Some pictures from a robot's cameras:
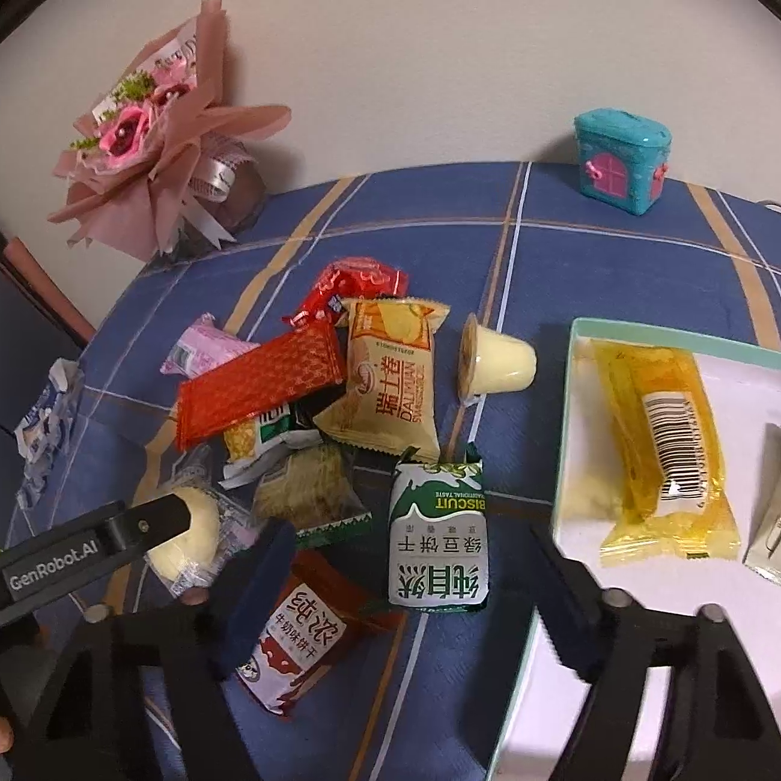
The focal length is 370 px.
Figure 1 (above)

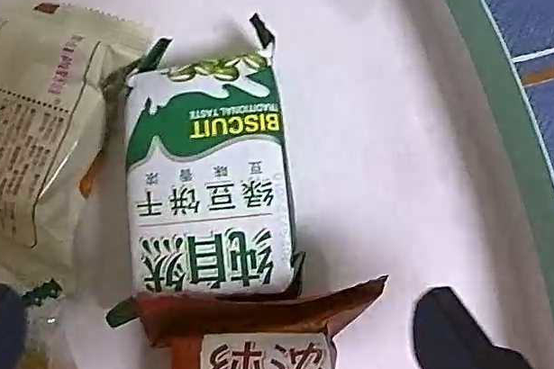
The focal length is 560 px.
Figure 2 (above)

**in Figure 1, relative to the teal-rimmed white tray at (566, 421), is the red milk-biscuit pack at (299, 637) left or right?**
Left

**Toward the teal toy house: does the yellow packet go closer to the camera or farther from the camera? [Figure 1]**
Farther

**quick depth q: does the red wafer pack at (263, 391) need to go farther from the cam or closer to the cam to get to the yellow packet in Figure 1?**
Closer

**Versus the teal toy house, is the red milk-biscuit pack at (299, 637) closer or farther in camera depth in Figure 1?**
Closer

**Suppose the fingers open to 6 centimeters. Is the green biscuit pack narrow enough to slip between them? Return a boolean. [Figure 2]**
True

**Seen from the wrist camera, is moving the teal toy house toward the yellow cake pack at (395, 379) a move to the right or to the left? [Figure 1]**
Left

